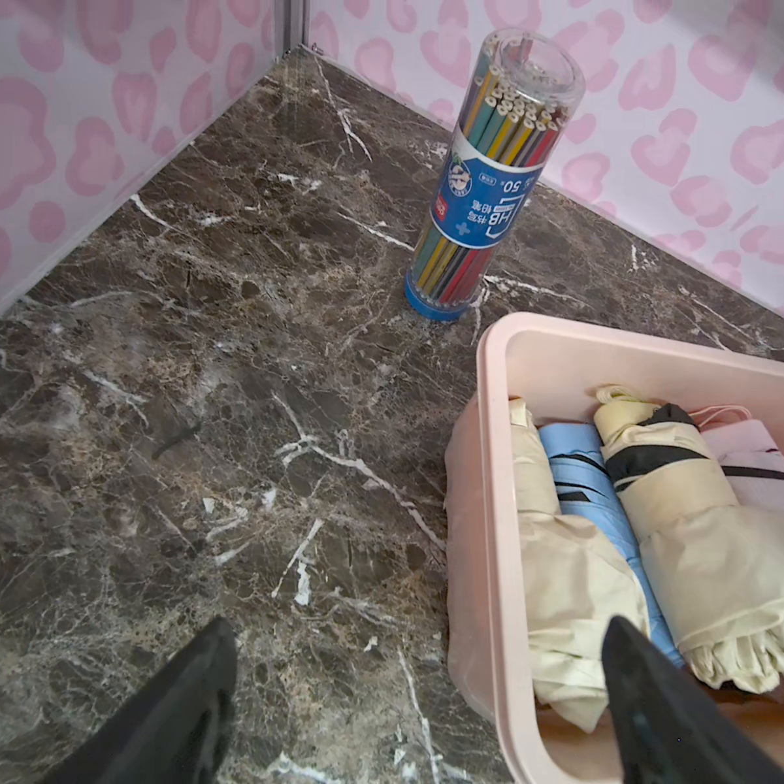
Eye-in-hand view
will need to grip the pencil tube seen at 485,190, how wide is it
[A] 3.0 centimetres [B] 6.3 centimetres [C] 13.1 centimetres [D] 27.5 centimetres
[B]
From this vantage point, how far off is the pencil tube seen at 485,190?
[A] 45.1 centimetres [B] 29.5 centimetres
[B]
